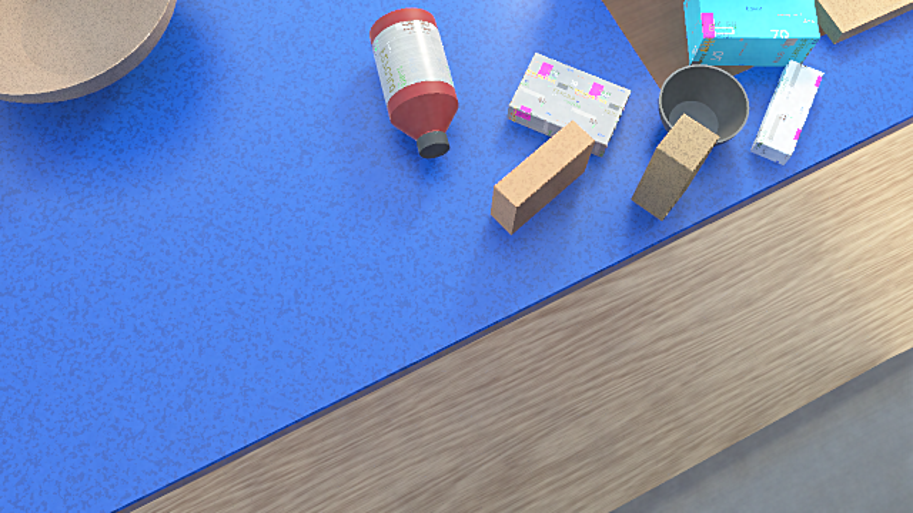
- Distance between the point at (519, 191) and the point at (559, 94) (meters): 0.14
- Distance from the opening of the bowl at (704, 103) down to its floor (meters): 0.04
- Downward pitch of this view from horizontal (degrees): 70
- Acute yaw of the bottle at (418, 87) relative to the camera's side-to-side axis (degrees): 76
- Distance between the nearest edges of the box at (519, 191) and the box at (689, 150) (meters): 0.05
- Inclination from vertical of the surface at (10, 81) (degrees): 52
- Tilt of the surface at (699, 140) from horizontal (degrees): 0
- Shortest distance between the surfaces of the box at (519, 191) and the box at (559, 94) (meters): 0.01
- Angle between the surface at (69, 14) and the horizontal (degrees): 0
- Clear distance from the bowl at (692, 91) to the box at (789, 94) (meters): 0.02
